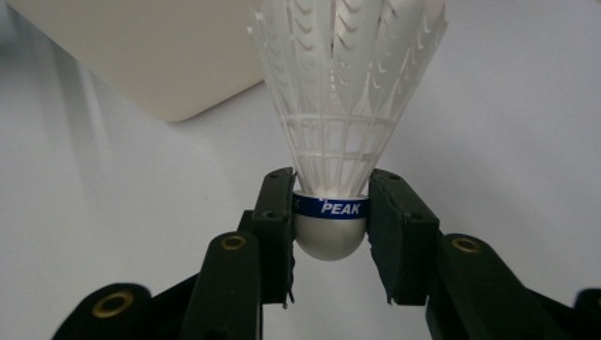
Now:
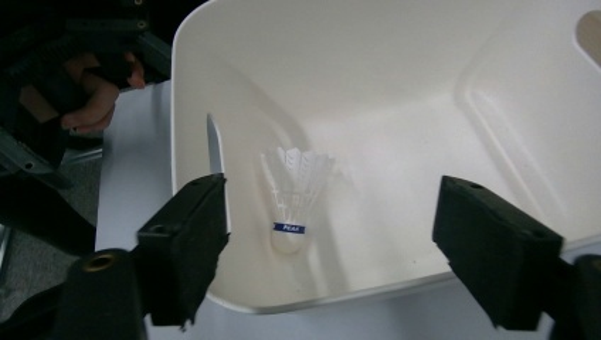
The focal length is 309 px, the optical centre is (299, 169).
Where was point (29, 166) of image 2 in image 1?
moved
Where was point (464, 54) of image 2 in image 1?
out of view
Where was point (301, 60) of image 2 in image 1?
out of view
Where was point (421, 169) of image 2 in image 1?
out of view
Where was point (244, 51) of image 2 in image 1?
out of view
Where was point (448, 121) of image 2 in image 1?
out of view
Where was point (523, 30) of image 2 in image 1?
out of view
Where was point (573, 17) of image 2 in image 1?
out of view
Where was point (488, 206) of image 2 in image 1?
on the gripper
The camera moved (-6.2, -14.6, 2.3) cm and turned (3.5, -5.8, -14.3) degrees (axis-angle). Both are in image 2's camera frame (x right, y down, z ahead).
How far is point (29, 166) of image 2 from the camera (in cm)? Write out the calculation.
In image 1: it moved, so can't triangulate
Depth: about 15.8 cm
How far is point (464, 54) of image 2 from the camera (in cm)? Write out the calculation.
In image 1: out of view, so can't triangulate
Depth: about 27.1 cm
